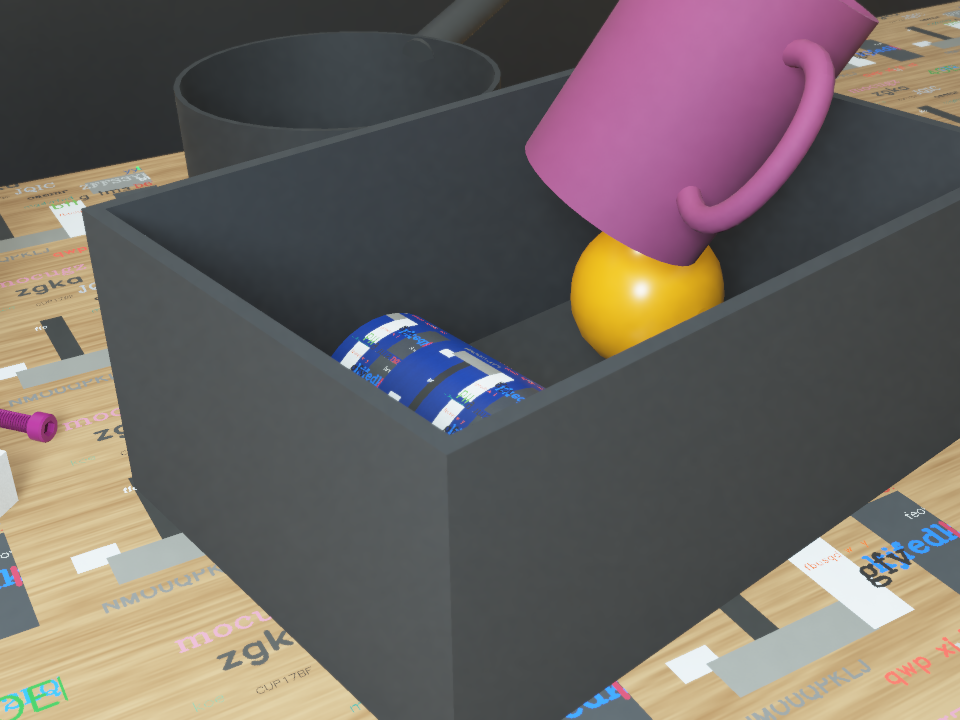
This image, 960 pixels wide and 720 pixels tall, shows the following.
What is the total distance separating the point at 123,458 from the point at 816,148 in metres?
0.33

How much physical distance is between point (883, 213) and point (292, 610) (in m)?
0.30

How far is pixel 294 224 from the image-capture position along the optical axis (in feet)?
1.56

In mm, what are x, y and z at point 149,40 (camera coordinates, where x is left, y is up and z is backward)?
(284, 275, -1035)

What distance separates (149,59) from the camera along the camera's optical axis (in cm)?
104.2

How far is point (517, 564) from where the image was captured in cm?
32.6

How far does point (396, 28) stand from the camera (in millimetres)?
1149

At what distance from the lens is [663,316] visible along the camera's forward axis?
508mm

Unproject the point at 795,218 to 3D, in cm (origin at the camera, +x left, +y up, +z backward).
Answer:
(-14.5, 6.5, -55.3)

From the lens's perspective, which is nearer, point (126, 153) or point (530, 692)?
point (530, 692)

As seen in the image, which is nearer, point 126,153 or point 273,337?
point 273,337

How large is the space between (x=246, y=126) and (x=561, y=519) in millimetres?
310

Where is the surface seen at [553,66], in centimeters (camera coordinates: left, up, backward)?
(-7.7, 30.7, -126.0)

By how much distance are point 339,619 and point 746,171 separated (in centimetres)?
22.6

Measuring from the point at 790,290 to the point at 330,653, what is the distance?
7.25 inches

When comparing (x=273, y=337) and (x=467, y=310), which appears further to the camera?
(x=467, y=310)

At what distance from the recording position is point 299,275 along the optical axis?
487 mm

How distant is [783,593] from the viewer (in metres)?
0.42

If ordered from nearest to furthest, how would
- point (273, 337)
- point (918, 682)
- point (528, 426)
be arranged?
point (528, 426), point (273, 337), point (918, 682)

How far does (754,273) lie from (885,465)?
14.7cm

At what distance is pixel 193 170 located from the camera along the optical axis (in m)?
0.61

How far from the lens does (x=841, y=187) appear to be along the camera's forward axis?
529mm

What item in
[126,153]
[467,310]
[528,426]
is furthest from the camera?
[126,153]
